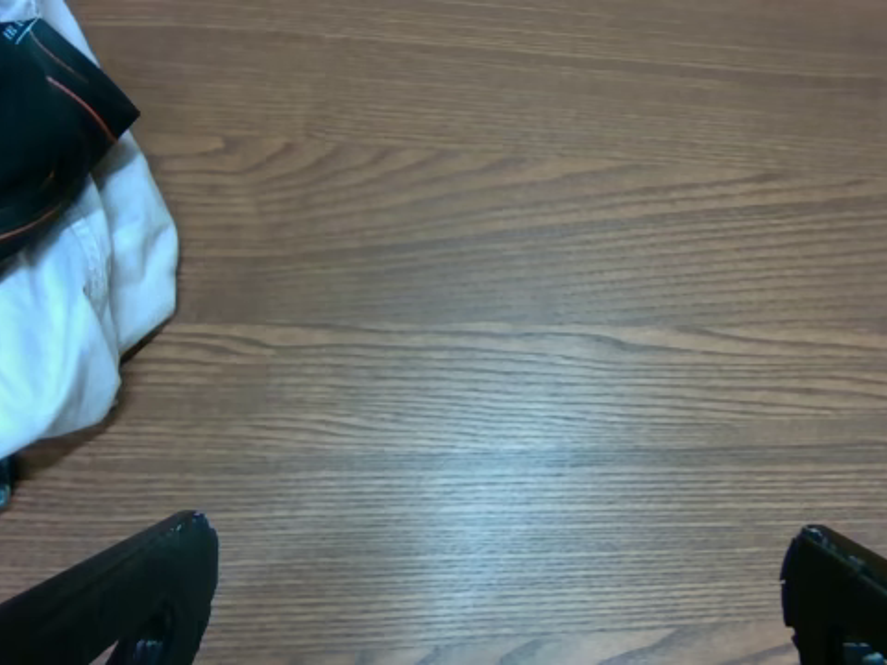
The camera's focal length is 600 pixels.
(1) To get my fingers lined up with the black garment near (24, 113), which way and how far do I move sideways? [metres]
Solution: 0.184 metres to the left
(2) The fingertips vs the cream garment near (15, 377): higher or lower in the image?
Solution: lower
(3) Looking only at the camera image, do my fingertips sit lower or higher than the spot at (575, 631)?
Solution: higher
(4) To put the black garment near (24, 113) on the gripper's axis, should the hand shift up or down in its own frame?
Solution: up
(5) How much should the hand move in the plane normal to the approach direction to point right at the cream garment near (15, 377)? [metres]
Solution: 0.196 metres to the left / 0.048 metres down
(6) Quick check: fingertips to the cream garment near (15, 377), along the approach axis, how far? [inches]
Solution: 5.3 inches
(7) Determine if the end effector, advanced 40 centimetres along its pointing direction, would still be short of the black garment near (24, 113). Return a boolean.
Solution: false
